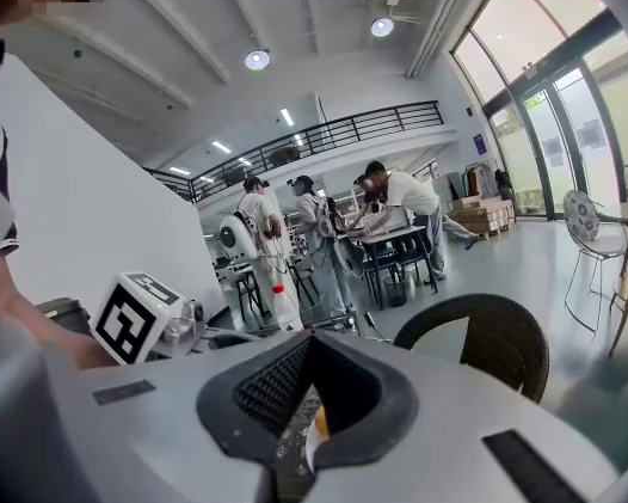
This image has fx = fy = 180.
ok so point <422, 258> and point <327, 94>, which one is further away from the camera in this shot Point <327, 94>
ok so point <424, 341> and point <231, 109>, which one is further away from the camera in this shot Point <231, 109>
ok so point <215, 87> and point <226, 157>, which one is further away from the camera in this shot Point <226, 157>
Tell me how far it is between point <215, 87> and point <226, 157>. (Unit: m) 2.91 meters
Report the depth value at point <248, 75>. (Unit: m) 3.59 meters
